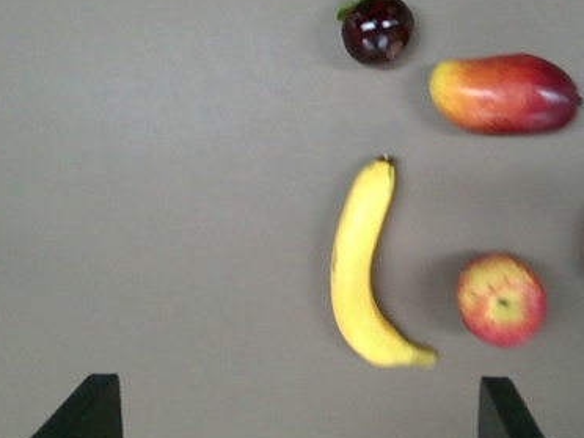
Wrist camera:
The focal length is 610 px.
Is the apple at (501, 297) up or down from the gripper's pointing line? Down.
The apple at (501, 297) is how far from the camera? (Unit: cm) About 48.9 centimetres.
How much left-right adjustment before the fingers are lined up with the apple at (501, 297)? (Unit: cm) Right by 14.1 centimetres.
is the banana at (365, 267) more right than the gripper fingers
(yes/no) Yes.
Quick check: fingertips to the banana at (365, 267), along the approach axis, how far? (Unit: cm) About 36.6 centimetres.
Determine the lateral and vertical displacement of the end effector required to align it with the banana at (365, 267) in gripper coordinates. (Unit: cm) Right by 3.3 centimetres and down by 4.8 centimetres.
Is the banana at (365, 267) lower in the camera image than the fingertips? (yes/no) No.
